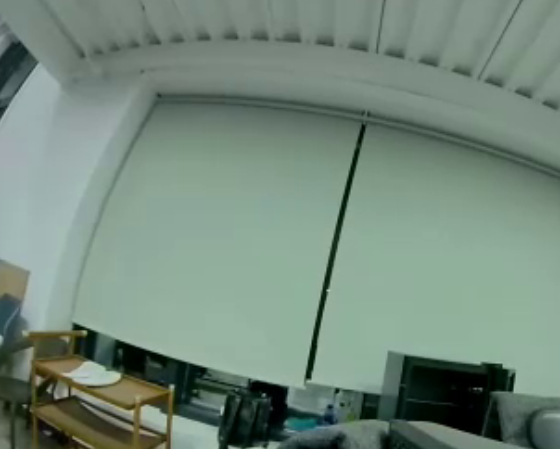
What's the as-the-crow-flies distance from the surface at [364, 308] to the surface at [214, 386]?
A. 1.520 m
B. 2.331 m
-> A
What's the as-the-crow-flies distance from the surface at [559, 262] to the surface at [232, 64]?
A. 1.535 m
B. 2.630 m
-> B
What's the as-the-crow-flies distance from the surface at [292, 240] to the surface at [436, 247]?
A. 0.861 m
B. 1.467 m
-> A
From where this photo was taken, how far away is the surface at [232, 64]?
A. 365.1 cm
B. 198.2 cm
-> B
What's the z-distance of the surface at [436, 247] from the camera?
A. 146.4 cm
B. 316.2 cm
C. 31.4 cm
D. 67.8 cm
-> A
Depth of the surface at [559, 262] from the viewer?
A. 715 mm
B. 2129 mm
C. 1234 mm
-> C
